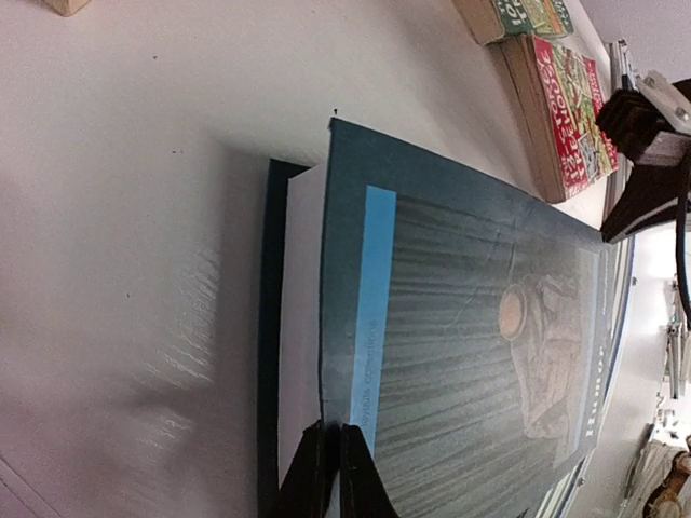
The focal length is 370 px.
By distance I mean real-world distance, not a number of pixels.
1. How far apart, point to point, are the spot at column 147, row 393 and the spot at column 282, row 256? Roughly is fine. Reply in plain English.
The 3D distance between the spot at column 147, row 393 and the spot at column 282, row 256 comes to 7 cm.
2. Between the spot at column 355, row 220 and the spot at column 600, row 249, which is at greater depth? Reply in plain English.
Between the spot at column 355, row 220 and the spot at column 600, row 249, the more distant from the lens is the spot at column 600, row 249.
3. Could you work out the distance between the spot at column 29, row 235 and the spot at column 600, row 249? Roughly is fine. Reply in plain English.
In the real scene, the spot at column 29, row 235 and the spot at column 600, row 249 are separated by 32 cm, point to point.
4. The spot at column 29, row 235 closer than 20 cm to the lens?
yes
5. What's the depth to the spot at column 282, row 256? Roughly is fine. Reply in plain English.
The camera is separated from the spot at column 282, row 256 by 13 cm.
6. How far off is the spot at column 32, row 314 from whoever took this picture? Roughly is fine. Reply in plain English.
The image puts the spot at column 32, row 314 at a depth of 9 cm.
7. Judge whether the spot at column 147, row 393 lies more than 20 cm away from the camera.
no
